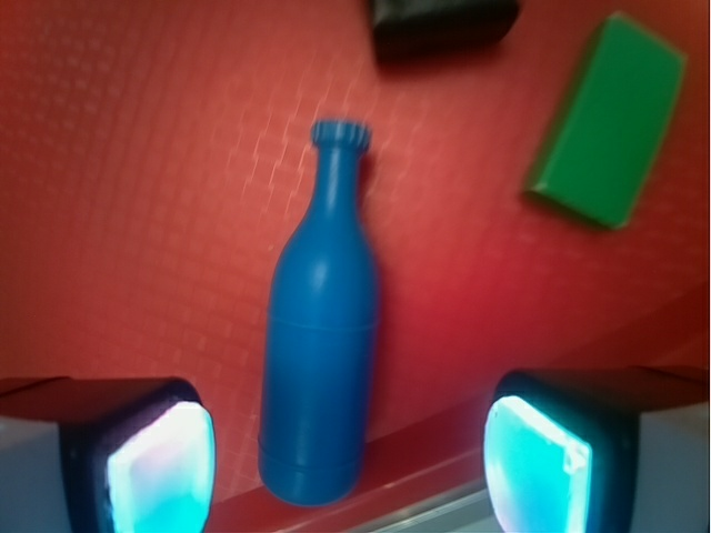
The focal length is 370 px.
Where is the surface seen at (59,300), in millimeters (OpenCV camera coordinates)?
(-116, 12, 145)

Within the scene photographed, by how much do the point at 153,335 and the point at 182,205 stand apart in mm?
52

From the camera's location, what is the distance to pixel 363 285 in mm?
104

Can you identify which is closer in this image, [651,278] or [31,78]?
[651,278]

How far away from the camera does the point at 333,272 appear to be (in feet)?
0.333

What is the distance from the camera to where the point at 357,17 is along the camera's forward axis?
0.388 ft

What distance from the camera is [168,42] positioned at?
0.421 feet

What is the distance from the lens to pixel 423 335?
125mm

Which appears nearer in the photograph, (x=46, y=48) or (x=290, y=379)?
(x=290, y=379)

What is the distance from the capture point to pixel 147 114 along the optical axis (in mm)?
132

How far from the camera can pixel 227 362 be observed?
13.6 centimetres

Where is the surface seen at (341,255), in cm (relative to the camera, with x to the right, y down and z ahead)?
(0.1, -0.4, 10.2)

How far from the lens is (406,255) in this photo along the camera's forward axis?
12.3 cm

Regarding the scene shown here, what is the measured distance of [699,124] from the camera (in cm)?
10.6

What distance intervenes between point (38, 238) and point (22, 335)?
0.045 m

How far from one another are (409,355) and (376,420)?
26mm

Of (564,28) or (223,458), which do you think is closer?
(564,28)

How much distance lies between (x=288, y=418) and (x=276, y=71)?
114mm

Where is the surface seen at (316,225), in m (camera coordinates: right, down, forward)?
(-0.006, -0.013, 0.104)

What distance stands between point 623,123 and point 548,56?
0.032 meters

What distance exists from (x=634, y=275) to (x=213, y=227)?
0.144 m
